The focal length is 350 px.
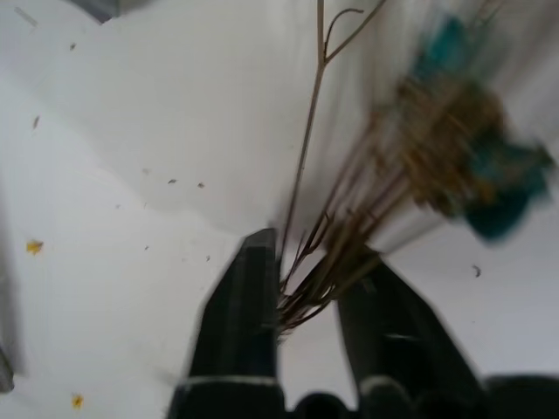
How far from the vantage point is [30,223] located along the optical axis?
5.23 inches

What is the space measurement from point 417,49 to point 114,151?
95mm

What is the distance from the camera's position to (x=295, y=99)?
3.88 inches

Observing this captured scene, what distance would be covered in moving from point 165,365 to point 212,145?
10.9 centimetres

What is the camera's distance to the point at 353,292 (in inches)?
3.20

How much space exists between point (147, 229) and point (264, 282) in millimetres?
69

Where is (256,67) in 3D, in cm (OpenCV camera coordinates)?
(-0.6, -4.0, 9.6)

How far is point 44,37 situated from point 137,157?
43 mm

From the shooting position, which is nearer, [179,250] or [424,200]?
[424,200]

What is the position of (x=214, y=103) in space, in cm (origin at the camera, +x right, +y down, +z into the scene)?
(-1.8, -3.2, 10.2)

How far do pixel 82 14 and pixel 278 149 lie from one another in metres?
0.068

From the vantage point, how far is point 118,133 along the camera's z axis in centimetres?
11.1

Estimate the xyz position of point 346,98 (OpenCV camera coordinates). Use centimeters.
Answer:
(2.0, -3.1, 9.7)

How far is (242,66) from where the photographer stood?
0.097m

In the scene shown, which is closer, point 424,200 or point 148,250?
point 424,200

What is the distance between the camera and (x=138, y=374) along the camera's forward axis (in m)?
0.163

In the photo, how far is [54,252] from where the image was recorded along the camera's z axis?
0.138 m

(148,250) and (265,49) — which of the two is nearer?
(265,49)

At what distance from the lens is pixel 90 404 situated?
0.179 metres

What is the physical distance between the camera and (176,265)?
13.0 cm

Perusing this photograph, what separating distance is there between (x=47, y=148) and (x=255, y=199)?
0.242 feet
